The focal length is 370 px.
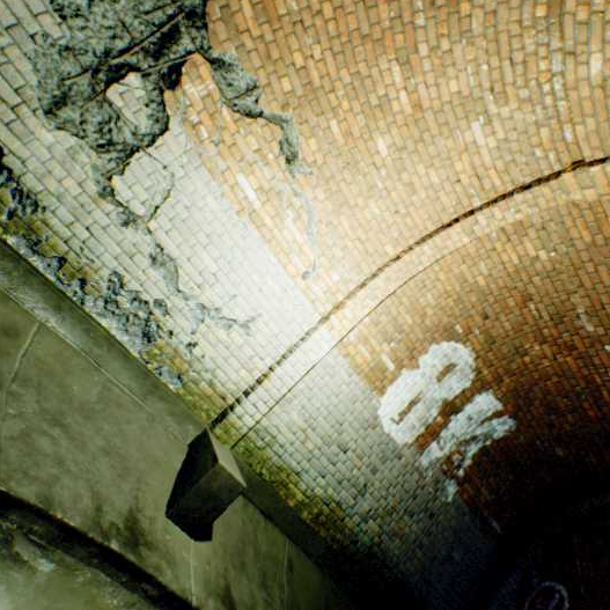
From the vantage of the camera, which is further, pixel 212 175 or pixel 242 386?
pixel 242 386

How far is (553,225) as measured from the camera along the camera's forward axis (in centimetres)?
381

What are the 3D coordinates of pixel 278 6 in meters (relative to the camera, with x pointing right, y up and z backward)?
(-0.22, 2.51, -3.00)

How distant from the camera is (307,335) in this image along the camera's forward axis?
4.20 m

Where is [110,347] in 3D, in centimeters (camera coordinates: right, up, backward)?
(-167, -36, -337)

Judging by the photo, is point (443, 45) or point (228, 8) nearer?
point (228, 8)

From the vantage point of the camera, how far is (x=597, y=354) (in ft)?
14.8

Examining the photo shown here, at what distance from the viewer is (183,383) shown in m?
3.83

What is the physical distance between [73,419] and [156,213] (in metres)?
1.73

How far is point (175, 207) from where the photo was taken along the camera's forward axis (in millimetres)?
3390

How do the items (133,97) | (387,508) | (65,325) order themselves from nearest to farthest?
(133,97) < (65,325) < (387,508)

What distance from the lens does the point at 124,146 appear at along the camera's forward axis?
2.99 meters

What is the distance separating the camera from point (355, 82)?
348 centimetres

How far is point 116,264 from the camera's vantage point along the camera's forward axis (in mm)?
3296

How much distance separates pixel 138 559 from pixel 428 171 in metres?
4.14

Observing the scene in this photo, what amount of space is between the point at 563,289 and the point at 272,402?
3630 millimetres

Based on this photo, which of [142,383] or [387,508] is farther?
[387,508]

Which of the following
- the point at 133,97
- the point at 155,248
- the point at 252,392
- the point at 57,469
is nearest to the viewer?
the point at 57,469

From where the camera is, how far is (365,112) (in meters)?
3.65

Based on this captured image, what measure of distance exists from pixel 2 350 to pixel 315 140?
310 centimetres

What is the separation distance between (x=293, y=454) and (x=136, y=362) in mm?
2034

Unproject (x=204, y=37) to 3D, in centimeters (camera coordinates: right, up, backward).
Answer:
(-80, 215, -292)

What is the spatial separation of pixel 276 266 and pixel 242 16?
2230 millimetres
